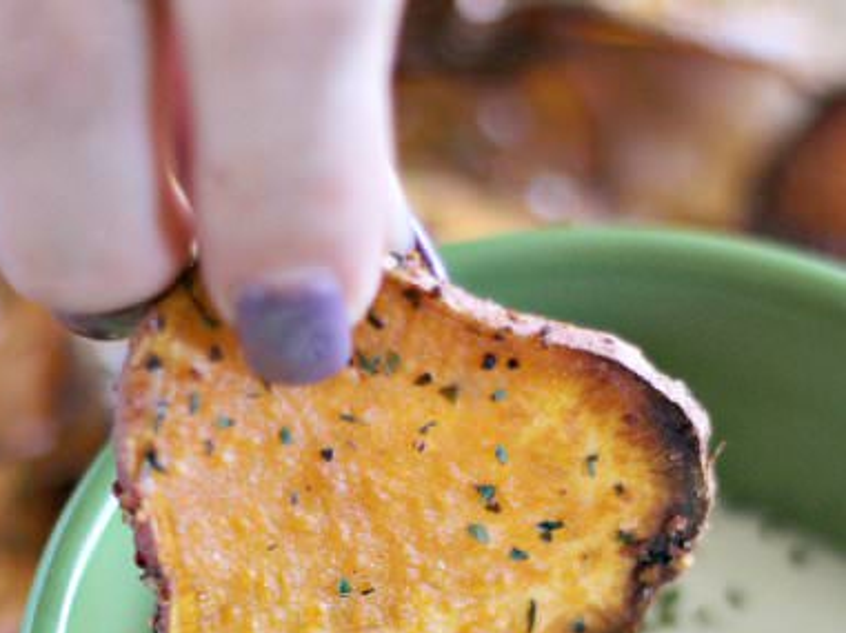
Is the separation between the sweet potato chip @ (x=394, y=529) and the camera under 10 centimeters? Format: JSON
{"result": false}
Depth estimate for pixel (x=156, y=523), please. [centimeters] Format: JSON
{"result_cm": 21.9}
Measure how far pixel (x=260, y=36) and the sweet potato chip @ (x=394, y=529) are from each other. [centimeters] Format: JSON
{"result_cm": 6.0}
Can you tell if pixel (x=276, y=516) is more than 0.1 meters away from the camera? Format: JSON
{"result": true}
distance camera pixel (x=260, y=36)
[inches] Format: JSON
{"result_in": 7.1}
